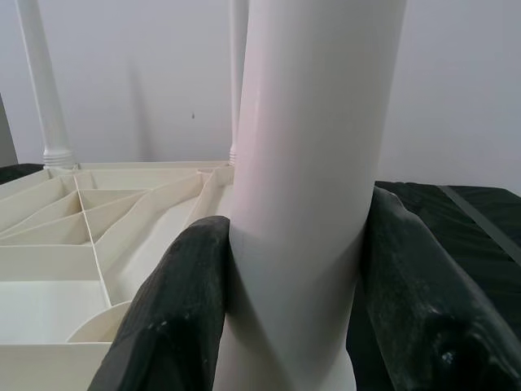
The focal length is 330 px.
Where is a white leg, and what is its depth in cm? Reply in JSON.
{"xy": [321, 57], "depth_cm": 6.7}
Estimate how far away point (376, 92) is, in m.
0.071
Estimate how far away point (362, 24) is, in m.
0.066
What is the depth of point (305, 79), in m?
0.068
